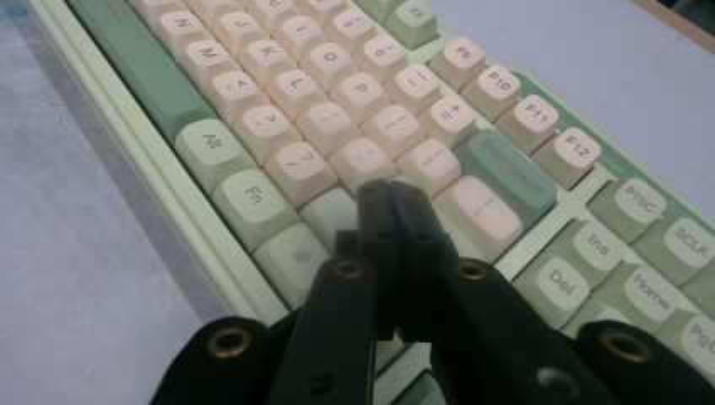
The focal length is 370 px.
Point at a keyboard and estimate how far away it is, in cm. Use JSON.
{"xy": [338, 102], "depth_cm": 13.5}
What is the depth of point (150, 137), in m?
0.119
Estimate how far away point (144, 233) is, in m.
0.123
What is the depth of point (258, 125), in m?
0.119
